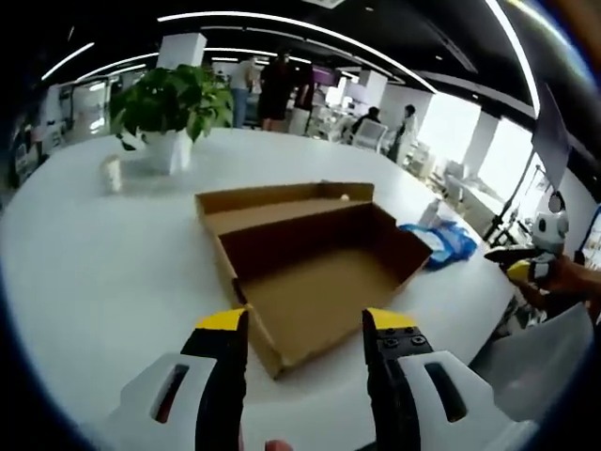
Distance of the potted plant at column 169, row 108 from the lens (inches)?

Roughly 12.0 in.

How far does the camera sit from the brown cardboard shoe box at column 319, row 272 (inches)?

Roughly 12.1 in.

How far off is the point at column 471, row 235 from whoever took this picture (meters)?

Roughly 0.629 m.

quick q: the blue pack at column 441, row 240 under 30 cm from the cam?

No.

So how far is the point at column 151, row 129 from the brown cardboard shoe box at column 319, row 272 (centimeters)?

Roughly 48.2 cm.

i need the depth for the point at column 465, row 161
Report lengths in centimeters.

Roughly 354.3 cm.

